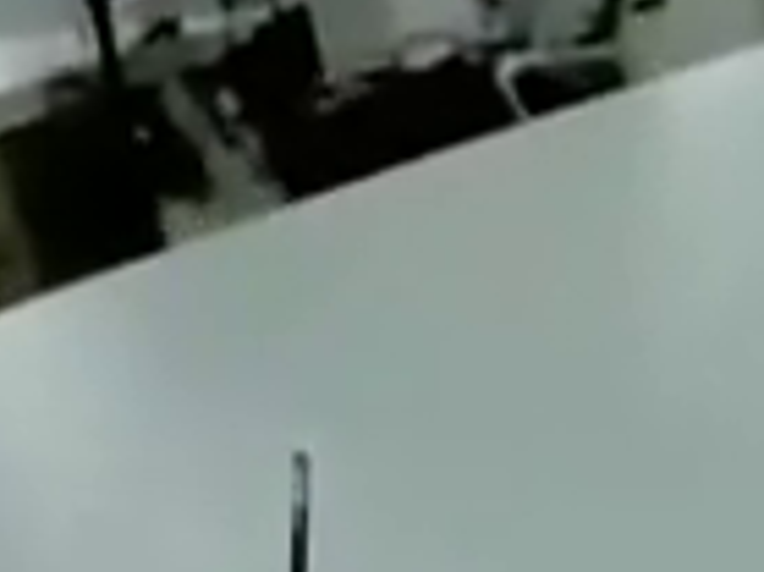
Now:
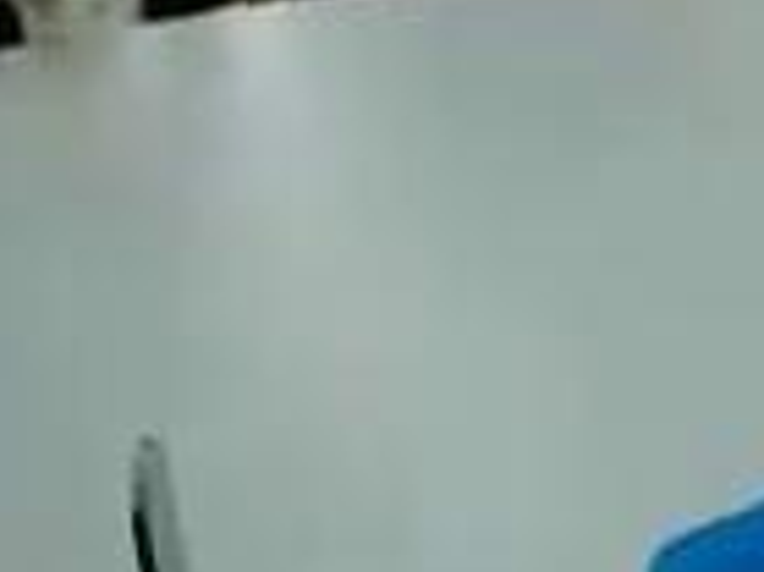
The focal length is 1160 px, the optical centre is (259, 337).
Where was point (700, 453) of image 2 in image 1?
out of view
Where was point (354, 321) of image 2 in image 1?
out of view
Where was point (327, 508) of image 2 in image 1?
out of view
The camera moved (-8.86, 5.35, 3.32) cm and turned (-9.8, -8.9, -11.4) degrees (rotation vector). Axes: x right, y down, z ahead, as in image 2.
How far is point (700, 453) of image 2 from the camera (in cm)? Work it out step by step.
Match in image 1: out of view, so can't triangulate
Depth ≈ 26.1 cm
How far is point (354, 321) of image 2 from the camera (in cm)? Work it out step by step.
Match in image 1: out of view, so can't triangulate
Depth ≈ 33.2 cm
